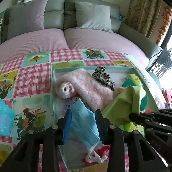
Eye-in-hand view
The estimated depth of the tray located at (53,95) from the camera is 15.9 centimetres.
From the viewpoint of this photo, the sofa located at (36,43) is 35.0 centimetres away.
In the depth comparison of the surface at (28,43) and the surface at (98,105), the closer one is the surface at (98,105).
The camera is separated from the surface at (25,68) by 22.4 centimetres.
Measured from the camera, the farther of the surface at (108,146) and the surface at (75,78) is the surface at (75,78).
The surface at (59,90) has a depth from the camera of 14.4 centimetres.
